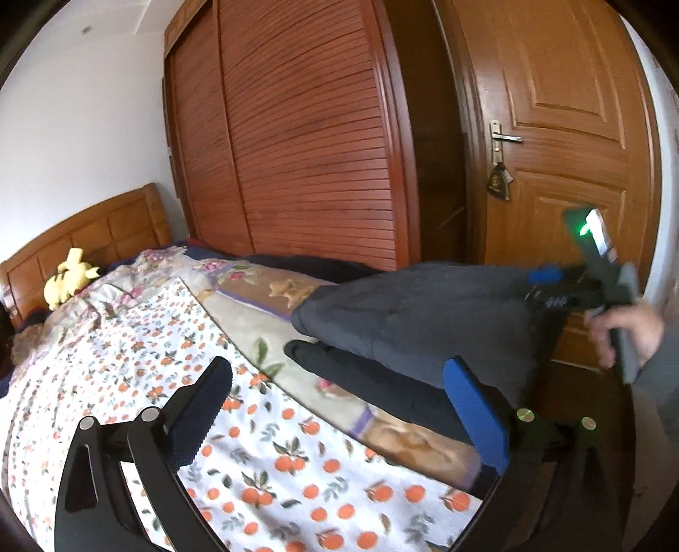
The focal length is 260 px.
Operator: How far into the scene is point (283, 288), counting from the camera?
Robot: 0.640m
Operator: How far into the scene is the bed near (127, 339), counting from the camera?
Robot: 0.601m
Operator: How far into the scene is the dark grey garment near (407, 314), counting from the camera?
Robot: 0.305m
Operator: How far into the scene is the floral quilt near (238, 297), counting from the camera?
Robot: 0.649m
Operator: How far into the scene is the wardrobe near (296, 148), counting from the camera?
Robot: 0.680m
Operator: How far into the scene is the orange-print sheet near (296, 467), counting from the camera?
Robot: 0.269m
